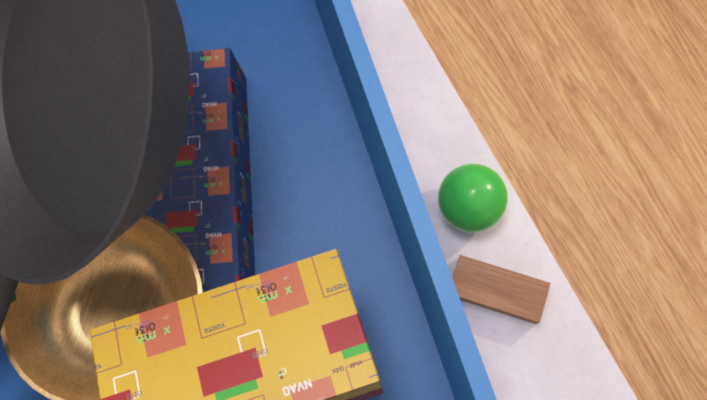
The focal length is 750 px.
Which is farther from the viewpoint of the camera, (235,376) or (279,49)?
(279,49)

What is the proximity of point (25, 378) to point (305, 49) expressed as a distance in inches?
14.17

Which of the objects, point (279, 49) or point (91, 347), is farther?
point (279, 49)

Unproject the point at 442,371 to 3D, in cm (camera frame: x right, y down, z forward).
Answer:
(7.2, 13.9, 60.9)

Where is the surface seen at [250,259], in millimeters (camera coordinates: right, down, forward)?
(-86, 50, 623)

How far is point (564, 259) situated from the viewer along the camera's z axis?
4.099ft

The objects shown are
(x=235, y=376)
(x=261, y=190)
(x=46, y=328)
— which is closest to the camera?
(x=235, y=376)

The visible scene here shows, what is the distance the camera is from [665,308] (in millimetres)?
1219

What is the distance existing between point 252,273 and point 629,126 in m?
0.894

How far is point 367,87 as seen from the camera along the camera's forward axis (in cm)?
43.9

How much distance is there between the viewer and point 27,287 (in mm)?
545

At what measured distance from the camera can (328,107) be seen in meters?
0.669

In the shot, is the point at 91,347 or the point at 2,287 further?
the point at 91,347

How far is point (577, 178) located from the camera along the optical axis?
1.280 meters

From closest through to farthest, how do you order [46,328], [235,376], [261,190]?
[235,376]
[46,328]
[261,190]

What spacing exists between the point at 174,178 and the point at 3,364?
22.4 centimetres

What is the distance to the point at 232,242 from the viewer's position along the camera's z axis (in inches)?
22.79

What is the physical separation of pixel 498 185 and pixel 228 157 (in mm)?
215

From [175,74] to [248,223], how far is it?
248 mm

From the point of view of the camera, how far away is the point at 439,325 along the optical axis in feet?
1.569

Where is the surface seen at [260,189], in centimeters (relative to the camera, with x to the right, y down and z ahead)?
(-8.1, -0.9, 65.6)

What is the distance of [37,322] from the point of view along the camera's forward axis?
0.548 meters

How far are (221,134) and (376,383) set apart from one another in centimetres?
24.8
